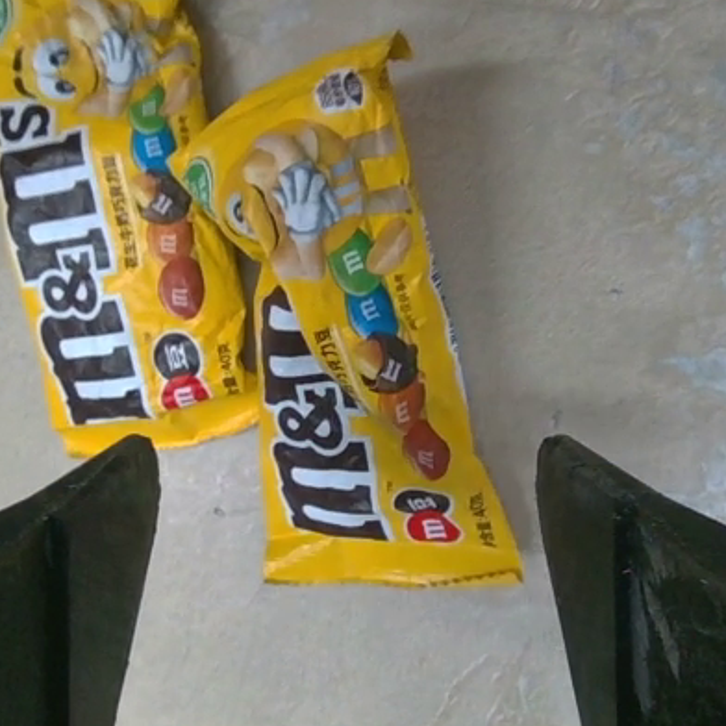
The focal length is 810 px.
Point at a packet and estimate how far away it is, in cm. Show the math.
Position in the image: (382, 500)
Opposite edges: (284, 77), (395, 584)
Span in pixels = sqrt((395 - 284)**2 + (584 - 77)**2) = 519 px
Physical span ~ 11.9 cm
Distance from the camera = focal length * physical span / span in pixels = 810 * 11.9 / 519 = 18.6 cm
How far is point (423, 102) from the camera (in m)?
0.182
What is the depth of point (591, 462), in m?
0.127
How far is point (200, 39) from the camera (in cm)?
19.3
